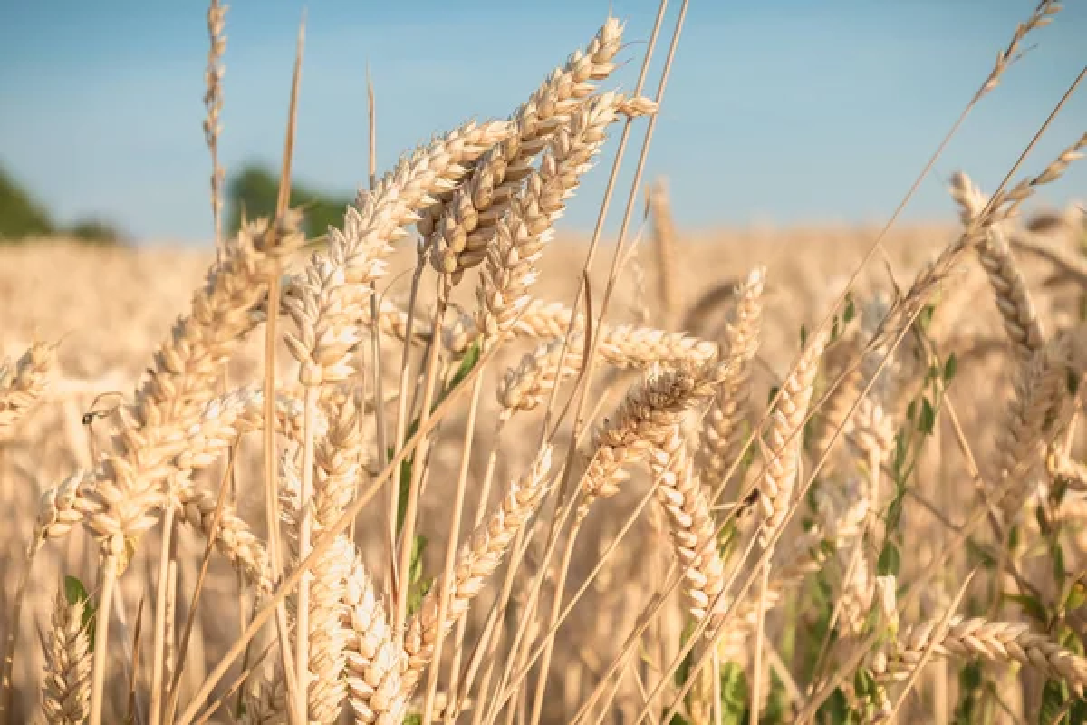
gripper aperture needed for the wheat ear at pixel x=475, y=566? 11 millimetres
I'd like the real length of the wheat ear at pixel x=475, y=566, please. 85 millimetres
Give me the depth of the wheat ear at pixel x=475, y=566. 443 millimetres
